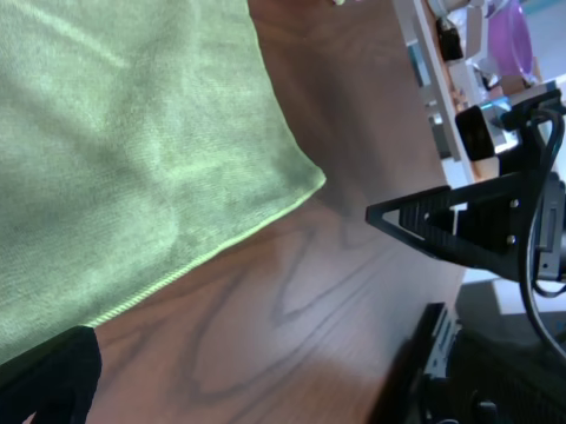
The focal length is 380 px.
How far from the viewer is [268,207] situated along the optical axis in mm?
291

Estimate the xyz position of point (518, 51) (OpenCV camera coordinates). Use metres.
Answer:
(0.926, -0.636, 1.533)

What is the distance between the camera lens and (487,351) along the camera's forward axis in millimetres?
81

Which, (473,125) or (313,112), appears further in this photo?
(313,112)

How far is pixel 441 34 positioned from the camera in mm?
1196

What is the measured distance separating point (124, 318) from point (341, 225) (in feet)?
0.862

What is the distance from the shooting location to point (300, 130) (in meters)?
0.380

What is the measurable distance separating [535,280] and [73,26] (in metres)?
0.306

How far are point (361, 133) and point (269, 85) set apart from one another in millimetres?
205

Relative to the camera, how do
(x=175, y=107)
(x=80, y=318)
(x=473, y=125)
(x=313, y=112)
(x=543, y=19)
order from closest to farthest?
1. (x=80, y=318)
2. (x=175, y=107)
3. (x=473, y=125)
4. (x=313, y=112)
5. (x=543, y=19)

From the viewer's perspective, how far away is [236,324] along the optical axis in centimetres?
25.4

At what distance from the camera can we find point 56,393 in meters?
0.077

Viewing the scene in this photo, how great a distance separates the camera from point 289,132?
35.0 cm

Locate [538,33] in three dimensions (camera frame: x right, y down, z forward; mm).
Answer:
(1832, -1285, 2797)

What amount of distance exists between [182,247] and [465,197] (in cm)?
17.8

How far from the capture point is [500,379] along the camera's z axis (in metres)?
0.075

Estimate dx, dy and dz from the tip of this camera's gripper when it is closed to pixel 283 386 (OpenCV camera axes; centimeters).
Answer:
(0.5, 9.4, 18.4)

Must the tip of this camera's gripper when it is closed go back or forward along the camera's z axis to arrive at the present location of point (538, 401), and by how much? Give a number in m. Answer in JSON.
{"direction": "back", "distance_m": 0.030}

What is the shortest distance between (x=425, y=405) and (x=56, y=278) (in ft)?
1.284

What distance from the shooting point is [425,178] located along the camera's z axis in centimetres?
73.7

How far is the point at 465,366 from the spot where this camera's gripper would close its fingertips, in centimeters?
4.7

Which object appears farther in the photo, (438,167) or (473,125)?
(438,167)

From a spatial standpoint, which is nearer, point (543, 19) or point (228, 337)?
point (228, 337)

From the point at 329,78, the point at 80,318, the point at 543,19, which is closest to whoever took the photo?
the point at 80,318

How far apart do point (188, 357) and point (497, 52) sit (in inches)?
65.93

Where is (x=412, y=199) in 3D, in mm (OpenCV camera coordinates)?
(83, -8, 252)

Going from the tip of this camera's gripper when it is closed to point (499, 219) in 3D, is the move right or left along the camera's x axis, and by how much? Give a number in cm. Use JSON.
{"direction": "right", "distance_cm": 13.7}
